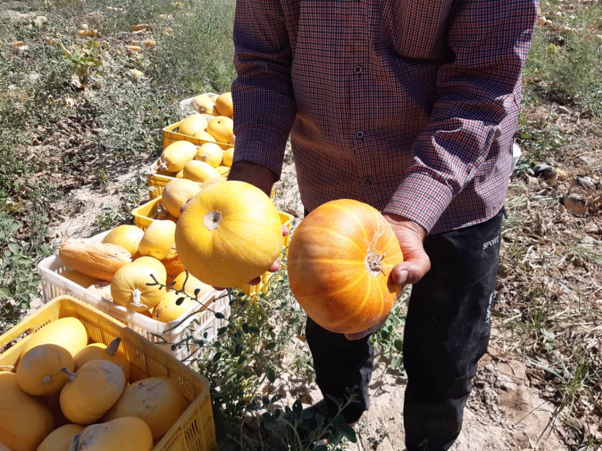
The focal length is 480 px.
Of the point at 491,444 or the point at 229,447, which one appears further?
the point at 491,444

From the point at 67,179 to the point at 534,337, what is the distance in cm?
422

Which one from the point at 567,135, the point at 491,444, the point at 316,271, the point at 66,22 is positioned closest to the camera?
the point at 316,271

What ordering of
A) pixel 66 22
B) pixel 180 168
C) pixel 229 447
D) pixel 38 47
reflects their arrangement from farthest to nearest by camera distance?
pixel 66 22 > pixel 38 47 > pixel 180 168 > pixel 229 447

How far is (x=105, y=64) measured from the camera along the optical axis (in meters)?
6.20

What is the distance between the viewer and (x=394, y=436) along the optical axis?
2.54 m

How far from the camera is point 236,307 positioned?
2.43 metres

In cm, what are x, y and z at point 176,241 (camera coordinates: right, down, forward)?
(-42, 5, 162)

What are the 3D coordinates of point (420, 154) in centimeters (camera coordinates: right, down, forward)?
(39, -23, 156)

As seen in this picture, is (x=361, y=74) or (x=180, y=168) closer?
(x=361, y=74)

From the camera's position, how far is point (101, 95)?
5501mm

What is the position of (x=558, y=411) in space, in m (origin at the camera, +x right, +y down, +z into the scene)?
(1.37, 0.99, 2.56)

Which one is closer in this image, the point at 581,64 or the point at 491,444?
the point at 491,444

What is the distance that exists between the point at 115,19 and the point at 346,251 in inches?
380

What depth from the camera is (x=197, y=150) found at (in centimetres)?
397

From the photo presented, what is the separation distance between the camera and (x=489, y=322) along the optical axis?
2023 millimetres

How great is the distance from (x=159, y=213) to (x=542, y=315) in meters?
2.61

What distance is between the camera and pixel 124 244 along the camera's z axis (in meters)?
2.86

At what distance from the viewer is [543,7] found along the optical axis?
10091mm

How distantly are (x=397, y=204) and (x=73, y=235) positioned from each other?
10.6 ft

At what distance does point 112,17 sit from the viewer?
9408 millimetres

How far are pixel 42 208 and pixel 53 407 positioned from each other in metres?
2.68

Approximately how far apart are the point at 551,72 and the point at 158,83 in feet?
17.3
